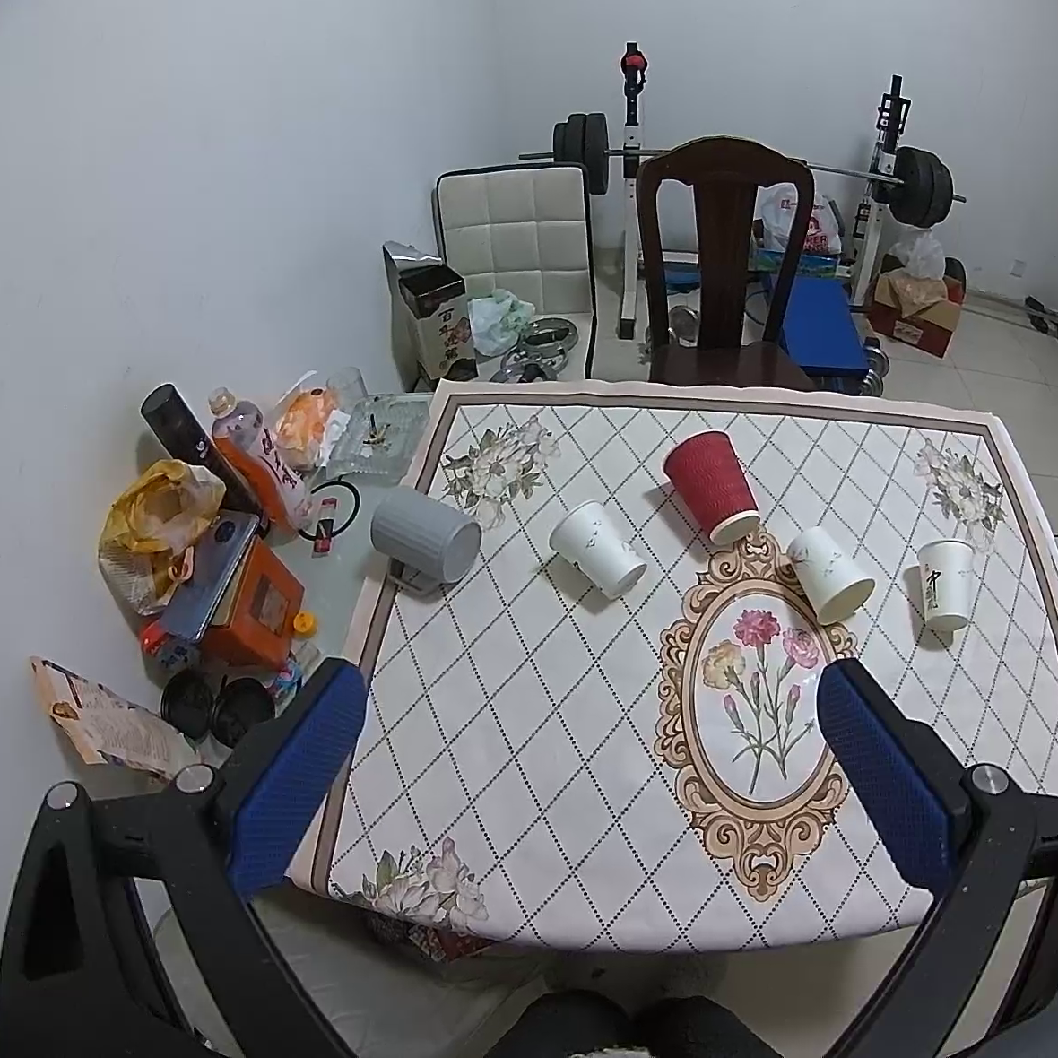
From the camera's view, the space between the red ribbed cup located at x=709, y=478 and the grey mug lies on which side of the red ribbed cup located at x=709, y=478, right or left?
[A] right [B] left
B
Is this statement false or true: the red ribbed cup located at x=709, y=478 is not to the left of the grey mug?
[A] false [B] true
B
